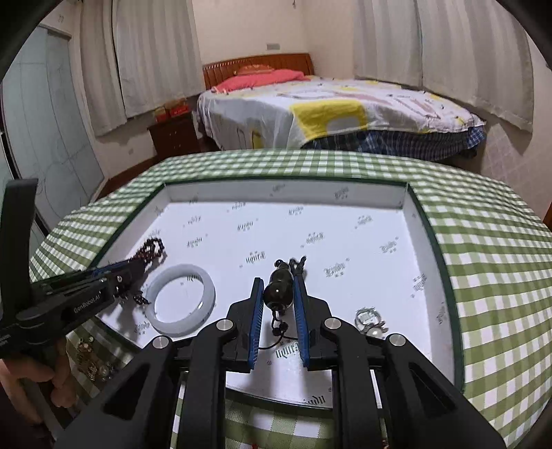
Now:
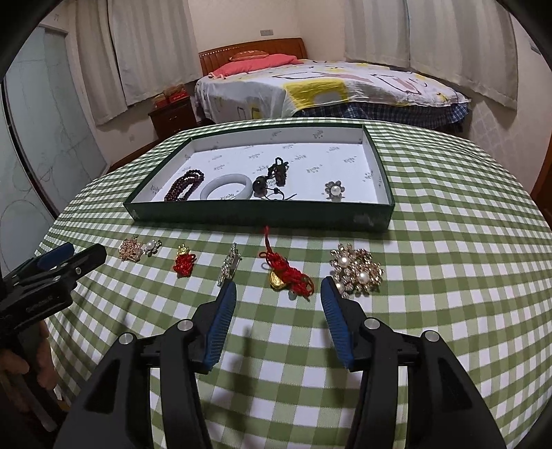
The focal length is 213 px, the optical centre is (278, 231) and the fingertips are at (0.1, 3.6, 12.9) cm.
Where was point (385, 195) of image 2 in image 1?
[449, 344]
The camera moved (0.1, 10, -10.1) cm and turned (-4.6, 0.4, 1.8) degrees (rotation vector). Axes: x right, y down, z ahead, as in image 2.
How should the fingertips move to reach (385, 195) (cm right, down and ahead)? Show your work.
Same point in image 1: (449, 344)
Lens distortion: too large to triangulate
Depth ~ 19.1 cm
Right of the camera ~ 10.6 cm
Down from the camera ~ -3.6 cm
Offset = (right, down, depth) - fingertips = (10.6, -3.6, 19.1) - (0.1, 3.6, 12.9) = (10.5, -7.2, 6.2) cm
Between the fingers? no
